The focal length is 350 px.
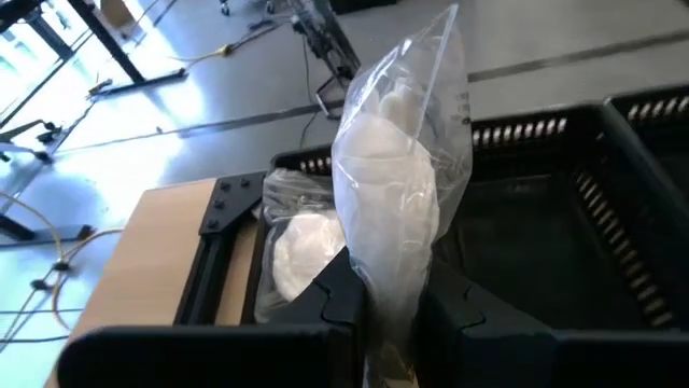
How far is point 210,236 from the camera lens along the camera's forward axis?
0.285 meters

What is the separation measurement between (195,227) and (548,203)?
29.5 centimetres

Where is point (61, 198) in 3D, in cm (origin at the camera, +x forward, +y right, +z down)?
(197.3, -162.8, 0.9)

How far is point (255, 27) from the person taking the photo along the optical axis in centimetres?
272.0

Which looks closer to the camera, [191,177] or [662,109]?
[662,109]

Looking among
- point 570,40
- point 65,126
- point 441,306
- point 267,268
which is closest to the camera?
point 441,306

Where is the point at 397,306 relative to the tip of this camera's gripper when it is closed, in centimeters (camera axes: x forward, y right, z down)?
(-3.5, 0.1, 0.4)

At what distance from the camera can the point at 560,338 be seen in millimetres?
35

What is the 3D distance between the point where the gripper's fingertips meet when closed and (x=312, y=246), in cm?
9.7

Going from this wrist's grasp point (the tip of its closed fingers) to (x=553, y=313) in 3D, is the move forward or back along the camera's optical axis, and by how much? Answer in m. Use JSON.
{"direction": "forward", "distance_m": 0.093}

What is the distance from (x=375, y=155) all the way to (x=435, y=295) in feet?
0.106

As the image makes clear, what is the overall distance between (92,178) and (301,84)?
1.347 metres

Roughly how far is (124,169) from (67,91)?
1.466 m

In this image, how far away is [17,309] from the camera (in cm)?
154.6

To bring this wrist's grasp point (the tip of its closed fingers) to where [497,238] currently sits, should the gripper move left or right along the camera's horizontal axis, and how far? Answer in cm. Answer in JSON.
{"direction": "right", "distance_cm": 9.4}

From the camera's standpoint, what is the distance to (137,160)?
2.011 meters

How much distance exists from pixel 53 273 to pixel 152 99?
1.311m

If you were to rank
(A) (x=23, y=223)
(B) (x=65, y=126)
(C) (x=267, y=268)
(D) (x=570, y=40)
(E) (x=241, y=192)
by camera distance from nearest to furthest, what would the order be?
(C) (x=267, y=268)
(E) (x=241, y=192)
(D) (x=570, y=40)
(A) (x=23, y=223)
(B) (x=65, y=126)

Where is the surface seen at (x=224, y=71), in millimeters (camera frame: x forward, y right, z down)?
(2401, -845, -867)

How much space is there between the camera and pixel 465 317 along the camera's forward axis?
60mm

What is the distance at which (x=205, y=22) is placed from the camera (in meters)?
3.069

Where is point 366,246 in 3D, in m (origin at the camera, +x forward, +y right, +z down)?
(0.074, 0.004, 0.010)

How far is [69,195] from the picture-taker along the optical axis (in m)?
1.976

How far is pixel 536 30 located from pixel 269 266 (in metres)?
2.051

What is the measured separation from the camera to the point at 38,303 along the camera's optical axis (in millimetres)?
1553

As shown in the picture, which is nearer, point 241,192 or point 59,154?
point 241,192

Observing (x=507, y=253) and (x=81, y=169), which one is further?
(x=81, y=169)
